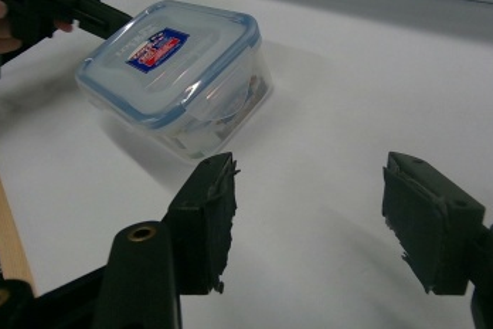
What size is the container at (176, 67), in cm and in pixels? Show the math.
Physical size ≈ 9.5 cm
Edges: (131, 129), (236, 12)
Apparent size = √((236 - 131)² + (129 - 12)²) = 157 px
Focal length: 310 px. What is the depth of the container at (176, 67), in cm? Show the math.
Distance = focal length · physical size / apparent size = 310 · 9.5 / 157 = 18.8 cm
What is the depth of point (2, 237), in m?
0.218
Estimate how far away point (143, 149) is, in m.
0.226
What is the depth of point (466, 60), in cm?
18.4
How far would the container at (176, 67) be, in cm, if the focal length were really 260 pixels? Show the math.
Distance = focal length · physical size / apparent size = 260 · 9.5 / 157 = 15.7 cm
